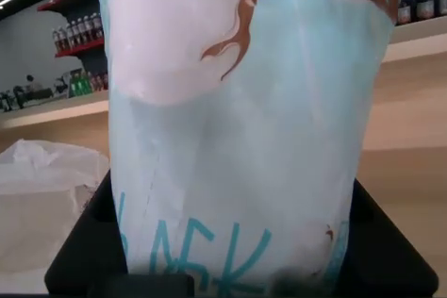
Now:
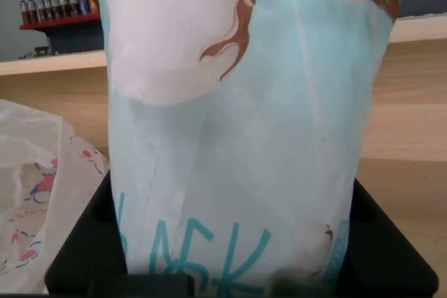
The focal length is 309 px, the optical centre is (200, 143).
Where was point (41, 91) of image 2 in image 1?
[80, 125]
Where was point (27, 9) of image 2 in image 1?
[59, 39]
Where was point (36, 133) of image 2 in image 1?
[82, 164]
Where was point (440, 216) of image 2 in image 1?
[380, 198]
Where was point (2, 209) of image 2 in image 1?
[65, 221]
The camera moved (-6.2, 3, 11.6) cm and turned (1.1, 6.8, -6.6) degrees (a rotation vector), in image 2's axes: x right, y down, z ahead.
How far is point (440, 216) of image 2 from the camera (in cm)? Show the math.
Same point in image 1: (380, 198)
Lens distortion: small
Without the rotation = (380, 198) rotated by (-1.1, -6.8, 6.6) degrees = (327, 218)
Shift in x = 327 - 440 = -113 px
Pixels from centre = 327 - 200 = 127 px
Depth = (focal length * move right - pixels from centre * move ahead) / shift = (309 * (-6.2) - 127 * 11.6) / (-113) = (-1915.8 - 1473.2) / (-113) = -3389 / (-113) = 30.0 cm
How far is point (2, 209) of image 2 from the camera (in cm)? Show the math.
Same point in image 1: (65, 221)
Lens distortion: small
Without the rotation = (65, 221) rotated by (-1.1, -6.8, 6.6) degrees = (9, 213)
Shift in x = 9 - 2 = 7 px, too small to triangulate
Depth ~ 38.4 cm
